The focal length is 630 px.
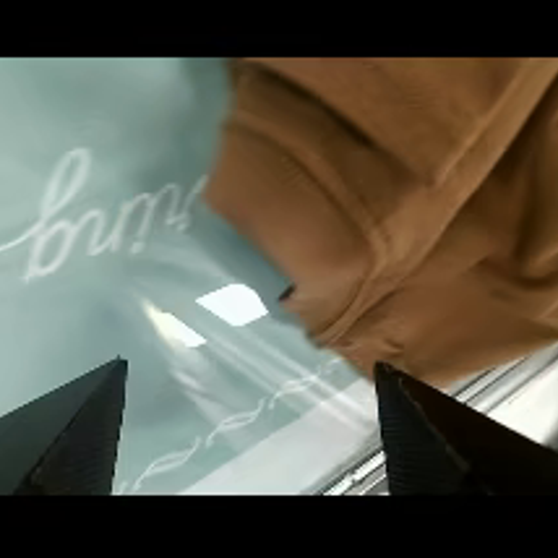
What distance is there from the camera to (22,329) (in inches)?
8.25

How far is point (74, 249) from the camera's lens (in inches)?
8.38

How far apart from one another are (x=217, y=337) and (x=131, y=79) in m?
0.110

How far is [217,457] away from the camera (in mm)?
287

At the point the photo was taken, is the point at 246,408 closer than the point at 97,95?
No

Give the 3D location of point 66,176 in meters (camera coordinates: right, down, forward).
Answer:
(-0.070, -0.034, 0.204)

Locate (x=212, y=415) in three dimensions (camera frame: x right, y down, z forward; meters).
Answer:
(-0.030, 0.061, 0.277)

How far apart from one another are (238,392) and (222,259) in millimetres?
66

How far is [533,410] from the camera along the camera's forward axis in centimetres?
47.3

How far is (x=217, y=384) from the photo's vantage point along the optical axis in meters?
0.273

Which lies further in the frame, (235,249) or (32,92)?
(235,249)

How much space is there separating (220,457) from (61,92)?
174 millimetres

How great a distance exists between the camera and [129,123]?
0.212 meters

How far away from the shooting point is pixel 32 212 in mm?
200

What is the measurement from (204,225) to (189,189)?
0.017m

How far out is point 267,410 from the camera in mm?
298

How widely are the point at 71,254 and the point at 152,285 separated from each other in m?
0.035

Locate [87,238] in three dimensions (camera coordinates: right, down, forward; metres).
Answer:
(-0.066, -0.014, 0.215)

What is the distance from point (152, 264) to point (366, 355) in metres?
0.133

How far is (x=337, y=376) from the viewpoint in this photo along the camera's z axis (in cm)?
32.3
